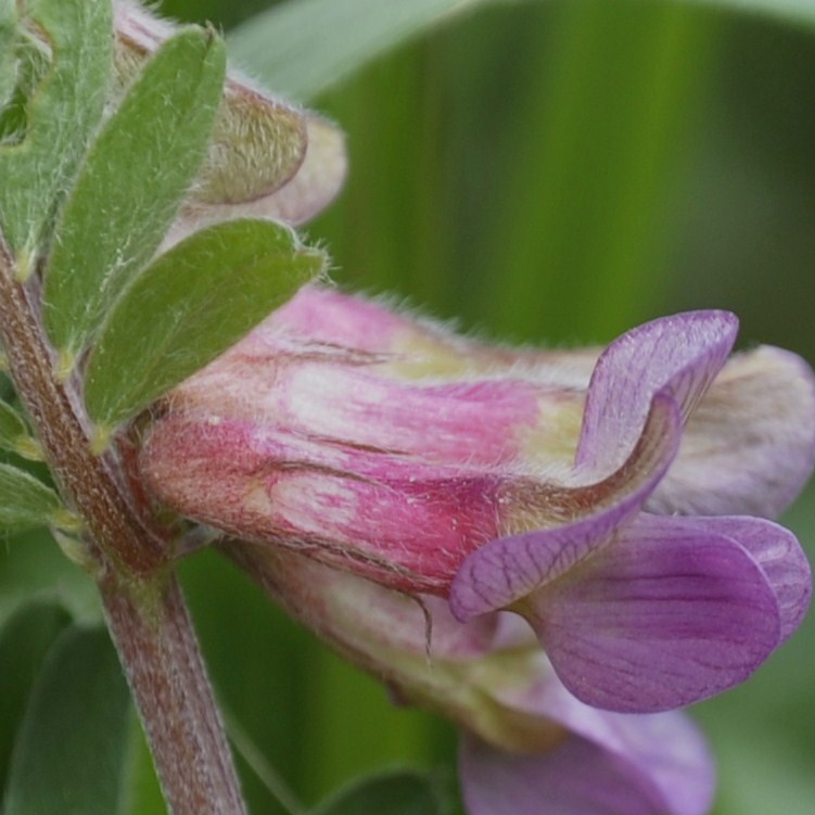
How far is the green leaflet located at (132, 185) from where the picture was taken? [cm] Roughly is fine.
7 cm
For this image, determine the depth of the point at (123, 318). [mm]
67 mm
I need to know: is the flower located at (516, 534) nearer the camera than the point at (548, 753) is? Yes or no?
yes
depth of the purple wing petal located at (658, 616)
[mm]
65 mm
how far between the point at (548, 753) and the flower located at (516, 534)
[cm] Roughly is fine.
2 cm
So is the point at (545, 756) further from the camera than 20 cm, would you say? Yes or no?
no
